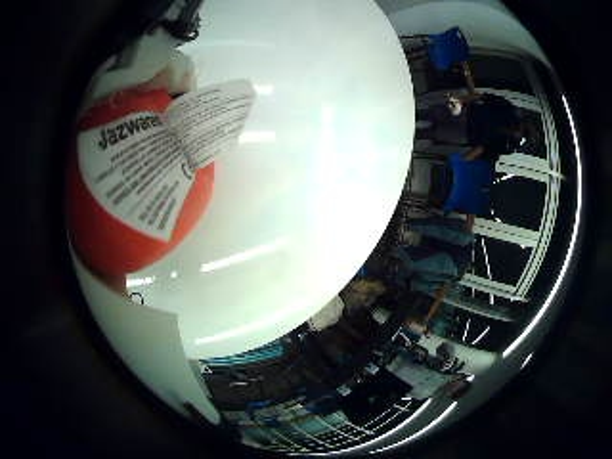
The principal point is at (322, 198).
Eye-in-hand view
(1) How far does the white table seen at <316, 182> lie from the point of view of this shot? No need to be exact.
Solution: 0.18 metres
(2) Depth reading at the surface at <391, 236>? No need to be exact.
Solution: 1.96 metres
(3) Need depth of the surface at <364, 83> from the camera. No need to be exact.
Solution: 0.20 metres
(4) Find the depth of the surface at <255, 196>. No need to be exact.
Solution: 0.14 metres
(5) how far is it the surface at <364, 83> to the white table seen at <316, 182>
No need to be exact.
Solution: 0.20 metres
(6) Farther one, the surface at <421, 104> or the surface at <326, 240>?
Solution: the surface at <421, 104>
